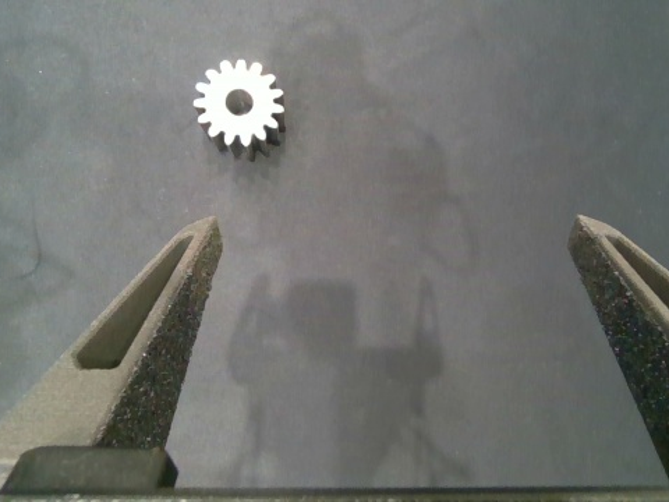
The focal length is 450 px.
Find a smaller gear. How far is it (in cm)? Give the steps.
Position in the image: (240, 109)
Edge pixels: (239, 60), (239, 156)
Span in the image = 156 - 60 = 96 px
True span ≈ 5.5 cm
Depth = focal length · true span / span in the image = 450 · 5.5 / 96 = 25.8 cm
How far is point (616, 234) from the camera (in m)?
0.112
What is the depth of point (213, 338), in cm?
27.4
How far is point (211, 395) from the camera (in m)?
0.272
